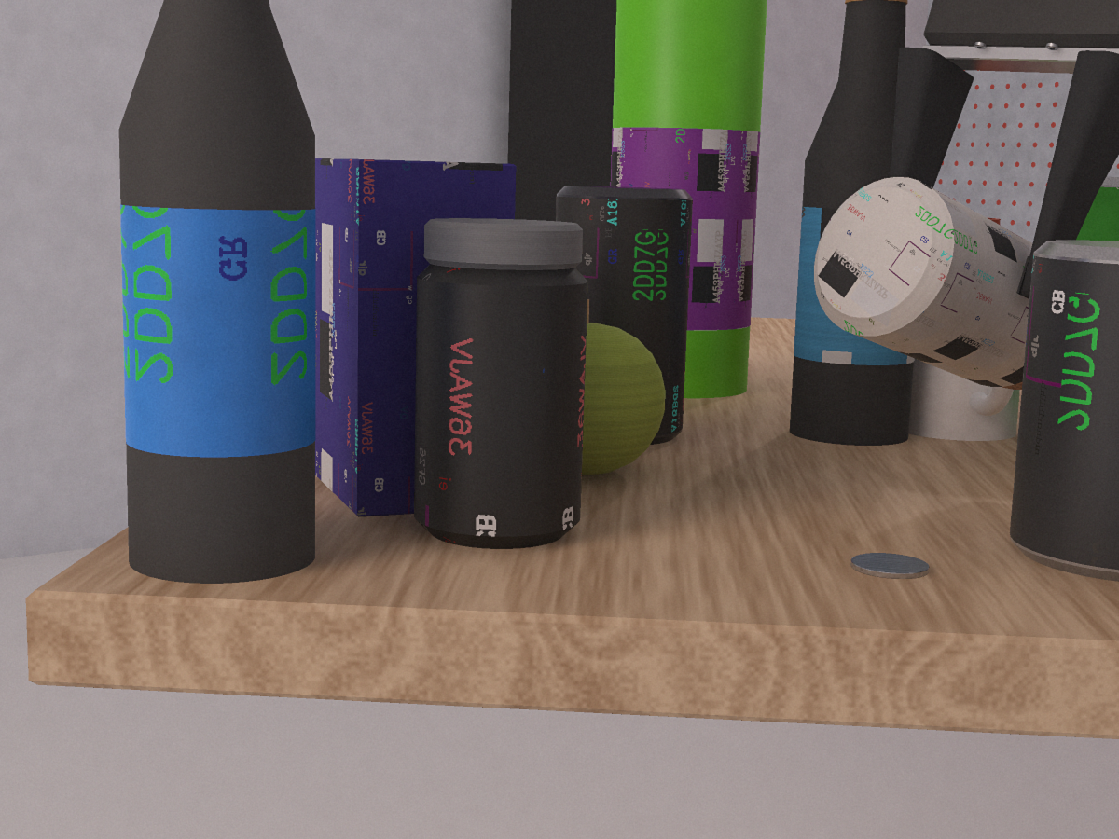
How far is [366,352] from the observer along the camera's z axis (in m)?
0.525

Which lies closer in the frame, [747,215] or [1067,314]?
[1067,314]

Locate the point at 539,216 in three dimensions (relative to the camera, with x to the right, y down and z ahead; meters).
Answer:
(-0.049, -0.496, 3.518)

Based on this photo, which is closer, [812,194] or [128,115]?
[128,115]

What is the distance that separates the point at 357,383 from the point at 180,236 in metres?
0.113

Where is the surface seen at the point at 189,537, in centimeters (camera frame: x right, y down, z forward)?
(-11.4, 3.6, 44.3)

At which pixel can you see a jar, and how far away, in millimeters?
(927, 281), 544 millimeters

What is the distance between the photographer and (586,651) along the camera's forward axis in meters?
0.425

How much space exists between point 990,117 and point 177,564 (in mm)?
4081

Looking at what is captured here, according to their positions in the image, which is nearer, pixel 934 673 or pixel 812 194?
pixel 934 673

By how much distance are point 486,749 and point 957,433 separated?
4.879 feet

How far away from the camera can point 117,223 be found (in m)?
3.044

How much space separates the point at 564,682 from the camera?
427mm

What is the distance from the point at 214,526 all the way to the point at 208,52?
14.3 cm

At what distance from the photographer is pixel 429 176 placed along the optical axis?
1.714ft

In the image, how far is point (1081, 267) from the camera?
47.0 cm

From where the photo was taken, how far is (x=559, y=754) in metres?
2.093

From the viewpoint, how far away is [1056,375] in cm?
48.2
